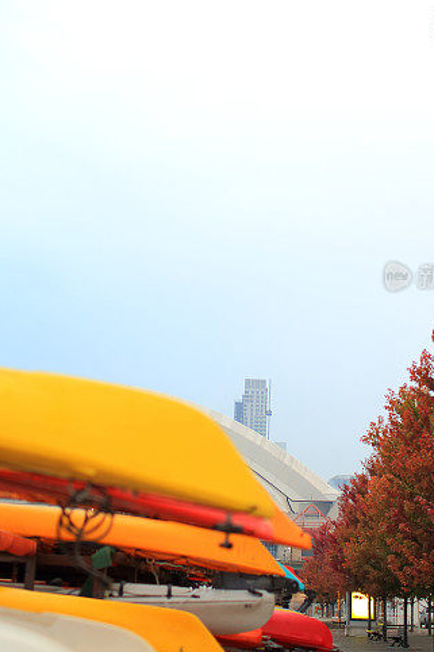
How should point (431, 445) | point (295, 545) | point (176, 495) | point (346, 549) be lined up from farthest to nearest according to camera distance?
point (346, 549)
point (431, 445)
point (295, 545)
point (176, 495)

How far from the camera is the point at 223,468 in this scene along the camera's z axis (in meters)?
3.23

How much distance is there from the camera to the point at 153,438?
10.7ft

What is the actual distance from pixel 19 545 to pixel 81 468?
5.26 m

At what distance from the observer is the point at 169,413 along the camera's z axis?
337 cm

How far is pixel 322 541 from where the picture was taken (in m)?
55.6

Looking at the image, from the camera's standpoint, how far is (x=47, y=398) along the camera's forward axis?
131 inches

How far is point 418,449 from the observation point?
22.9 meters

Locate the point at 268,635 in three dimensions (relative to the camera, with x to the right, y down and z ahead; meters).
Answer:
(0.66, 3.95, 11.82)

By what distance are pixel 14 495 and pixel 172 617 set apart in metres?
2.56

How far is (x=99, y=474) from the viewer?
3146 mm

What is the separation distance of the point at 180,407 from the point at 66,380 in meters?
0.44

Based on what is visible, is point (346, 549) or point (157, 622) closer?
point (157, 622)

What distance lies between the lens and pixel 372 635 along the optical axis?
36034 mm

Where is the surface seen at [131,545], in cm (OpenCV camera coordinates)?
(-83, 214, 897)

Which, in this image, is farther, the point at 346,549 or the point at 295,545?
the point at 346,549

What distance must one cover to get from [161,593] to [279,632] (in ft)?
6.36

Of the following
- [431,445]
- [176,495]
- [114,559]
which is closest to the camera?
[176,495]

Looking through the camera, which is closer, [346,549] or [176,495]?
[176,495]

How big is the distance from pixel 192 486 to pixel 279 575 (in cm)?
789

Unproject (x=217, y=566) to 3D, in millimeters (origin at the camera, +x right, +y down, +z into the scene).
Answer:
(3, 2726, 10458)

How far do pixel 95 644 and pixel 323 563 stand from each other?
5288 cm

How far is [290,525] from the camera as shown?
20.2 feet
